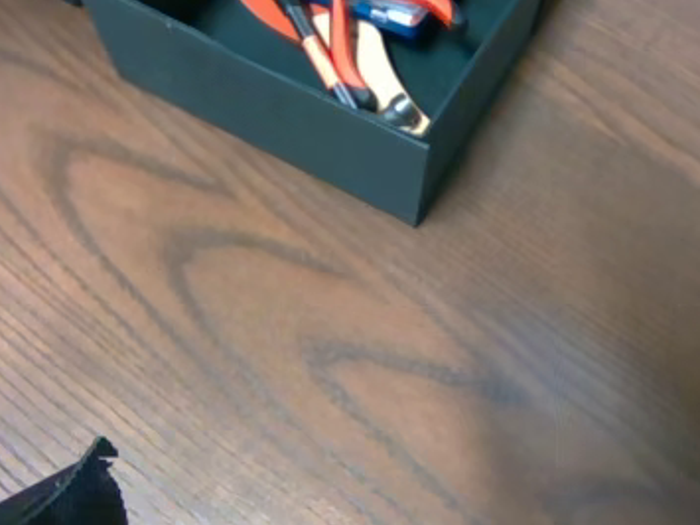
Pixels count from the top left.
Q: If you measured straight from the surface at (369,306) to the surface at (154,145) with a ruler, what would you get? (in millimetres)
A: ~159 millimetres
Q: distance camera the surface at (320,356)
(in millimetres)
A: ~330 millimetres
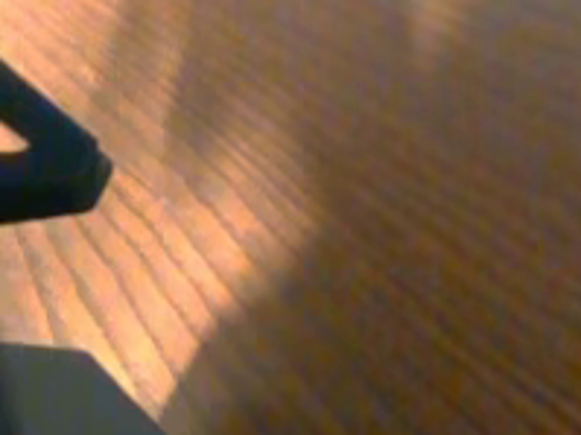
Q: If you measured straight from the surface at (529,74) to the surface at (538,386) with a ruler, what would you get? (in millimetres)
A: ~86 millimetres
Q: distance camera the surface at (445,1)
(in millimetres)
A: ~286 millimetres
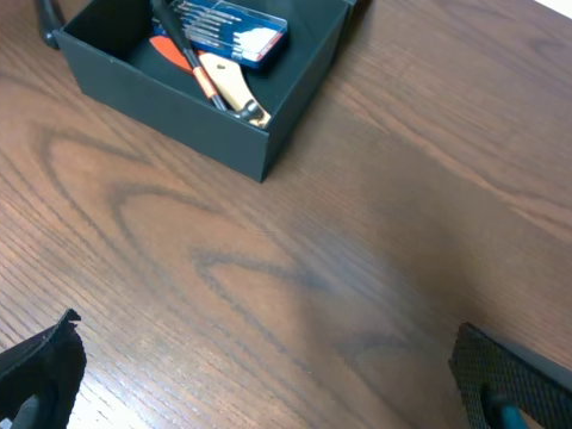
Q: If you measured straight from the surface at (60,291) to the surface at (298,287) with a ruler, what would you get? (in millimetres)
A: ~192 millimetres
Q: distance camera the surface at (424,185)
(in millimetres)
A: ~392 millimetres
